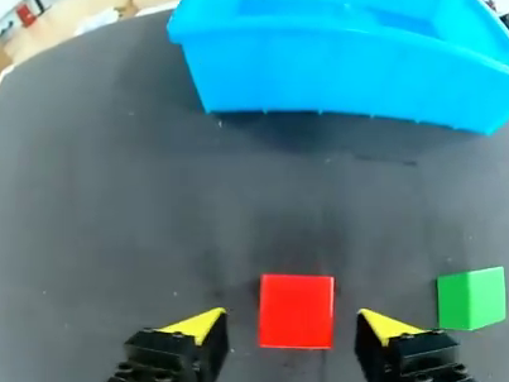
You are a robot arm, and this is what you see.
Prompt: If someone meant to list the green cube at (473,301) and the red cube at (296,320) from left to right but mistakenly went right to left, which would they name first, the red cube at (296,320) or the green cube at (473,301)?
A) the red cube B) the green cube
Response: B) the green cube

Prompt: To put the green cube at (473,301) dead centre, is aiming the camera a bit more to the left the correct fix?
A) no B) yes
Response: A) no

